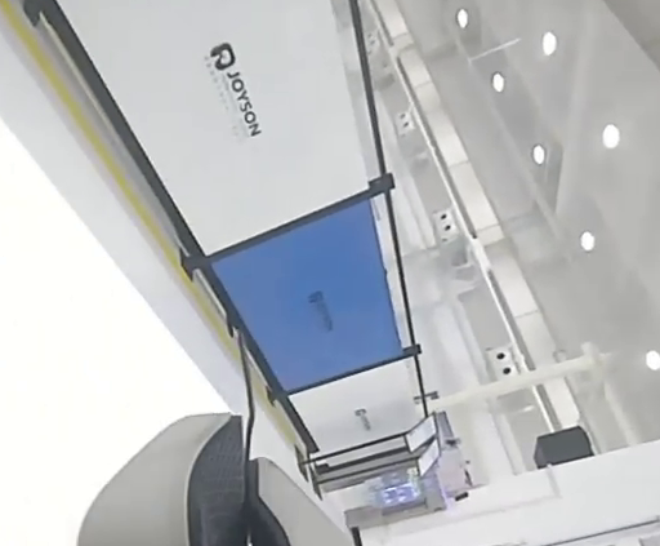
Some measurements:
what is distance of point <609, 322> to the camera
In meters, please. 5.13 meters
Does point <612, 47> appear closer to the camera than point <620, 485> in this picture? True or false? false
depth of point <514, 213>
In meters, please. 5.82 meters
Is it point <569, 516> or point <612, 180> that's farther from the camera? point <612, 180>
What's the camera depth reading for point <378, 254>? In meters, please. 3.10 meters
